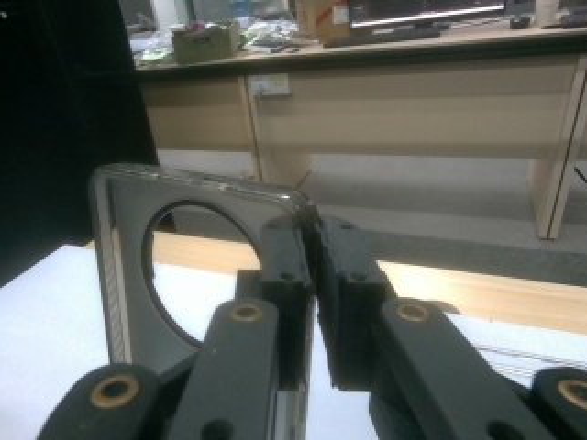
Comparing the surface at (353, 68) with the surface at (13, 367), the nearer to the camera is the surface at (13, 367).
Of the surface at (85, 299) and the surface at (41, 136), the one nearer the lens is the surface at (85, 299).
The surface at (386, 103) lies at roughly one hundred fifty-six centimetres from the camera.
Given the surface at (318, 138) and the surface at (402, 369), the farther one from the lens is the surface at (318, 138).
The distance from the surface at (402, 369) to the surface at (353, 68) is one hundred fifty-eight centimetres.
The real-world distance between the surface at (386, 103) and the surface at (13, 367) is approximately one hundred forty-six centimetres.
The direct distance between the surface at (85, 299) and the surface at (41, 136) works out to one hundred ten centimetres.
